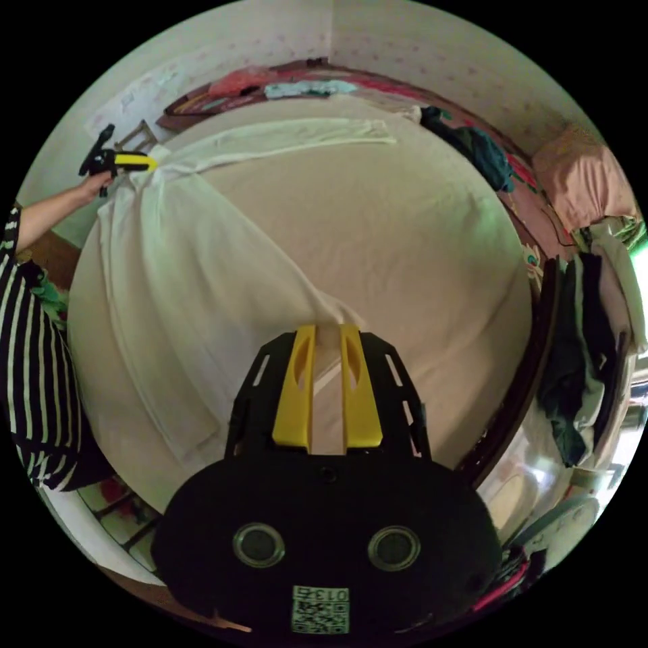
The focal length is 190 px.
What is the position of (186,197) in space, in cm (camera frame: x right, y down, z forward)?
(-21.4, -20.4, 20.2)

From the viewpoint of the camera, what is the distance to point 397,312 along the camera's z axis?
0.181m

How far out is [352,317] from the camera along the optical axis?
17.6 cm

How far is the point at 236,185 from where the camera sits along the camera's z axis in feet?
0.688

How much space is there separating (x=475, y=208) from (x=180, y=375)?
471mm

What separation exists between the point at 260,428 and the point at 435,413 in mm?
179

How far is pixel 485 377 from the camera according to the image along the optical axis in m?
0.171

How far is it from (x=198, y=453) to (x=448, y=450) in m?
0.273

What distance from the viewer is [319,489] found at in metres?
0.041

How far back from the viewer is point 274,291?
17.8cm

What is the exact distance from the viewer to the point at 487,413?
0.164 metres

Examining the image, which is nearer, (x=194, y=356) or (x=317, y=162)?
(x=194, y=356)

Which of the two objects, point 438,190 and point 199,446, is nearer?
point 199,446

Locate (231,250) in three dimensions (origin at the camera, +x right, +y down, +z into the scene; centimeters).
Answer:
(-10.5, -8.9, 18.5)

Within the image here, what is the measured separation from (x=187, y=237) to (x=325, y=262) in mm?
182

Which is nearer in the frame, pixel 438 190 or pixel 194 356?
pixel 194 356

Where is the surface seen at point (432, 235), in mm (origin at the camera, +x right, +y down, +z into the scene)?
(133, -118, 199)

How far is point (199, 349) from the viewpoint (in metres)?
0.169

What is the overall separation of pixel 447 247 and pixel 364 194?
0.413 feet

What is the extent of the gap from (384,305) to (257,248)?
0.146m

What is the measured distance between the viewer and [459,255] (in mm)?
195
